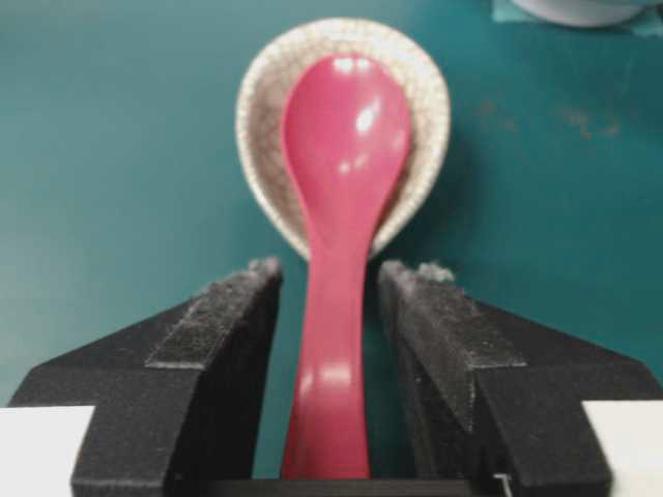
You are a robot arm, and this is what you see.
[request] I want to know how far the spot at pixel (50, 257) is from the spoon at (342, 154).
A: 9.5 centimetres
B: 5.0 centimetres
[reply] A
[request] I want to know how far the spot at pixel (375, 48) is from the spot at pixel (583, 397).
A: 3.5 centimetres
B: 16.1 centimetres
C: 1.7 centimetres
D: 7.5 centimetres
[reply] B
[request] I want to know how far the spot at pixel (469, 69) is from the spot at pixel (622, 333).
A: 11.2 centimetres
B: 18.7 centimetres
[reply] A
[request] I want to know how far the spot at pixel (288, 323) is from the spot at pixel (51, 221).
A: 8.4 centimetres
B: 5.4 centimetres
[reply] A
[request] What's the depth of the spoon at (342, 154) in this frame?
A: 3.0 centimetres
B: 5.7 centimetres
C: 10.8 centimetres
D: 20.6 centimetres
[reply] D
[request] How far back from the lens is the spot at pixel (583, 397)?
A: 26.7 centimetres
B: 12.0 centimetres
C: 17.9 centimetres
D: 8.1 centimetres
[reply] D
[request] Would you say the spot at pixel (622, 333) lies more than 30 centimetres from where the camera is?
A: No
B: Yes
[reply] A
